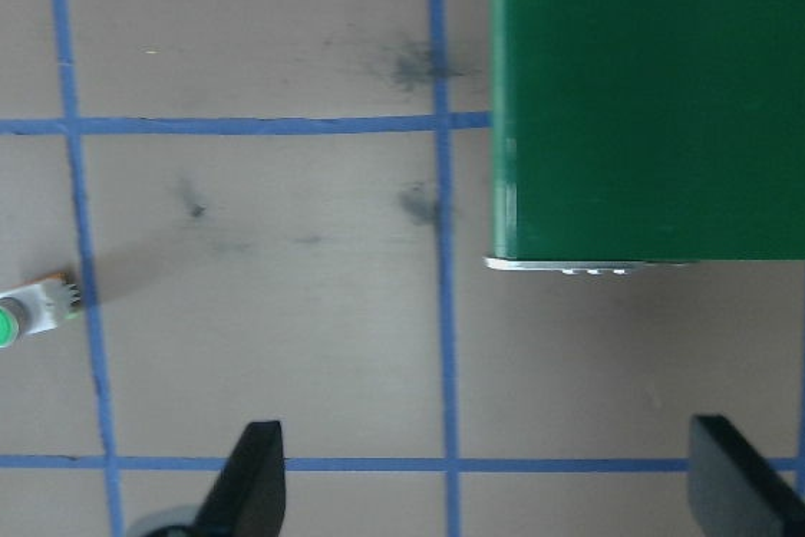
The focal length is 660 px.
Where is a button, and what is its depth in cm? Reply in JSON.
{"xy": [22, 313], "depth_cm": 40.1}
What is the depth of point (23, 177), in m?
0.437
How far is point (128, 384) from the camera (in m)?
0.457
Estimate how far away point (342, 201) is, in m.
0.433
